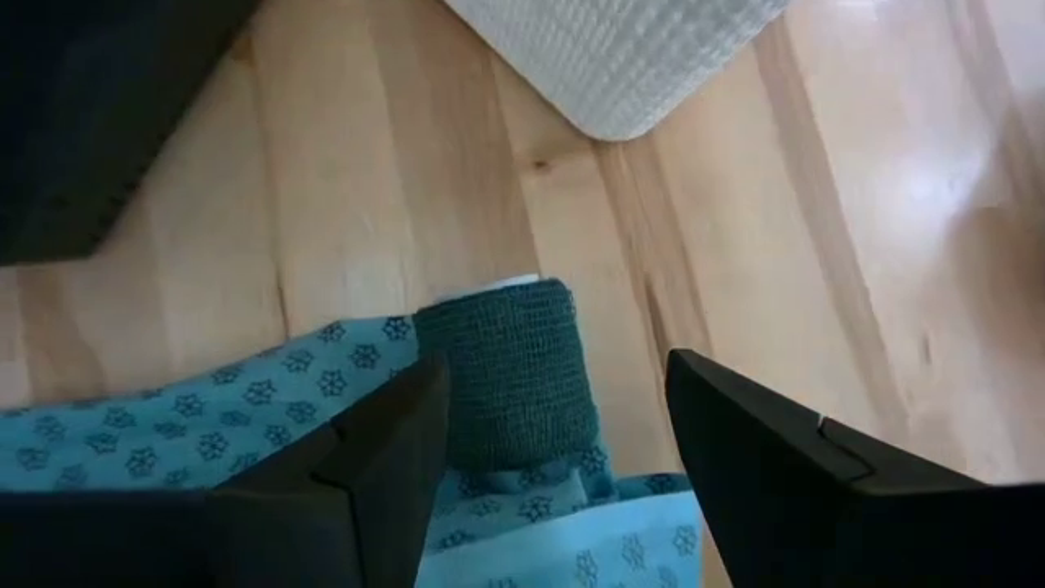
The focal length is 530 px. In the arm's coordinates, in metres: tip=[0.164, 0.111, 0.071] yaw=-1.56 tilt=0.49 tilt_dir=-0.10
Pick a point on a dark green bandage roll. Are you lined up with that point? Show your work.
Dark green bandage roll: pixel (510, 374)
Spot straight below the gripper: (542, 377)
Gap right in the picture: about -0.009 m
Gap up in the picture: about 0.001 m
Picture right, in the arm's axes = (cos(yaw), sin(yaw)) = (cos(-1.56), sin(-1.56)) = (0.011, -1.000)
Picture up, in the arm's axes = (-sin(yaw), cos(yaw)) = (1.000, 0.011)
Move = gap right * picture right + gap up * picture up = -0.009 * (0.011, -1.000) + 0.001 * (1.000, 0.011) = (0.001, 0.009) m
Target = tip + move = (0.164, 0.111) + (0.001, 0.009) = (0.165, 0.120) m
Distance to move = sqrt(0.001^2 + 0.009^2) = 0.009 m
Lined up (within 0.02 m)? 0.009 < 0.02, so yes
